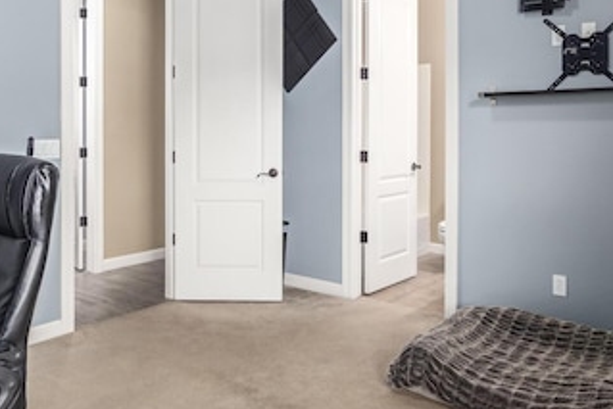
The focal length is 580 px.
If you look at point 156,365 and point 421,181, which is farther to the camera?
point 421,181

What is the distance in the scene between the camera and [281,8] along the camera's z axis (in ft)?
12.6

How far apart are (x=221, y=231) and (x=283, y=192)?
1.88 ft

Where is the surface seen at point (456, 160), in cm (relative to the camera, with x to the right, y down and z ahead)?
(90, -27, 346)

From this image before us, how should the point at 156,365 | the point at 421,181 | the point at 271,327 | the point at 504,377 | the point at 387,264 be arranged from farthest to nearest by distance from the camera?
the point at 421,181, the point at 387,264, the point at 271,327, the point at 156,365, the point at 504,377

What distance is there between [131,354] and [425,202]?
318cm

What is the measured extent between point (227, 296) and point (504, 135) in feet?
6.85

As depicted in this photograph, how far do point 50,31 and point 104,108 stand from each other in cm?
163

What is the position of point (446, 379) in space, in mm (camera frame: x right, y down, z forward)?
(594, 724, 2550)

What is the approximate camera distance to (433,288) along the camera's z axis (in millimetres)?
4323

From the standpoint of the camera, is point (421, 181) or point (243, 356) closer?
point (243, 356)

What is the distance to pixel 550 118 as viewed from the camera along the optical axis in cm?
311

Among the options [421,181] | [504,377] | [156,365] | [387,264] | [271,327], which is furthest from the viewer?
[421,181]

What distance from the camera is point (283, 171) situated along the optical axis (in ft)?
14.0

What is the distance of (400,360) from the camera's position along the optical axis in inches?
108

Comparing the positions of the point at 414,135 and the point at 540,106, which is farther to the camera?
the point at 414,135

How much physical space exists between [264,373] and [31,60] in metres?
2.07

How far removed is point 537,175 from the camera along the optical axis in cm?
319

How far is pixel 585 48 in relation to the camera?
2.94 metres

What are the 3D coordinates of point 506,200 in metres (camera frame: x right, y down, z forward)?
(1.14, -0.03, 3.32)

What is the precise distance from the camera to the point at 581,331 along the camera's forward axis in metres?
2.91

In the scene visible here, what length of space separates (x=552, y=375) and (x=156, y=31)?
13.7ft

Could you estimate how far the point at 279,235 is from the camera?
156 inches
